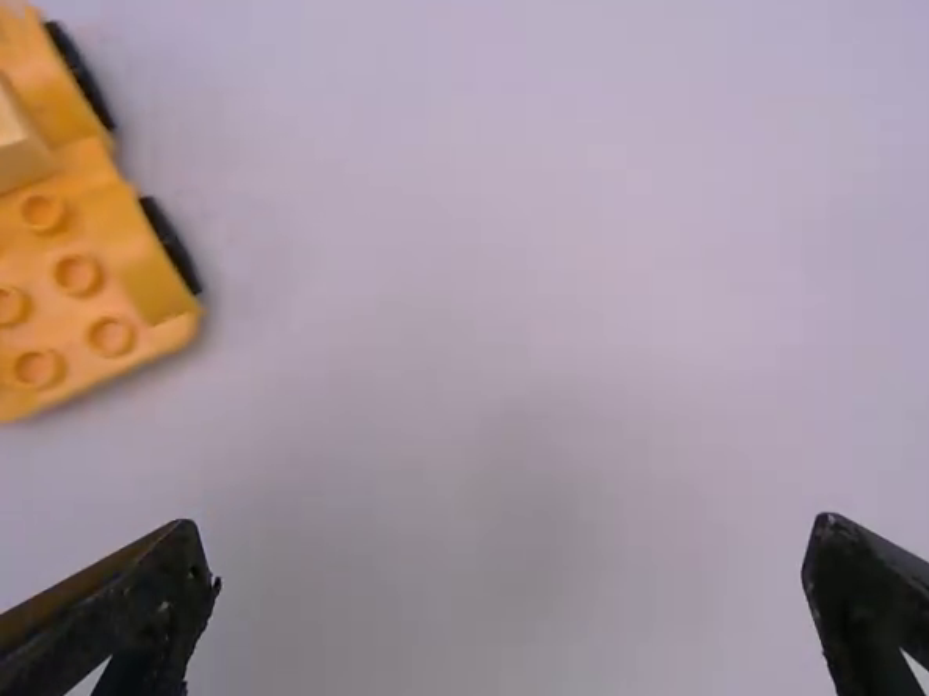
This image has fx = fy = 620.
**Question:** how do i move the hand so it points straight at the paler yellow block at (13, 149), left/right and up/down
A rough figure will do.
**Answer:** left: 10cm, up: 5cm

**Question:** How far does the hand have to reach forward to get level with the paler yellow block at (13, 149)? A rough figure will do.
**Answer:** approximately 6cm

